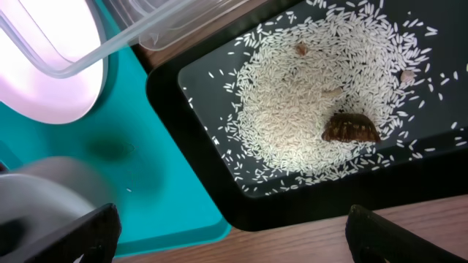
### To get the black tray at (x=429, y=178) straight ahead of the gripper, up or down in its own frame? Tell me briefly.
The gripper should go down.

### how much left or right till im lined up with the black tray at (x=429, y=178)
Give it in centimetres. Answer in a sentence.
The sideways correction needed to align the end effector with the black tray at (x=429, y=178) is 16.9 centimetres to the right.

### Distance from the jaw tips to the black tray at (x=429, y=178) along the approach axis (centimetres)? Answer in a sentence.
Counting only the direction the gripper points, the black tray at (x=429, y=178) is ahead of the jaw tips by 9.6 centimetres.

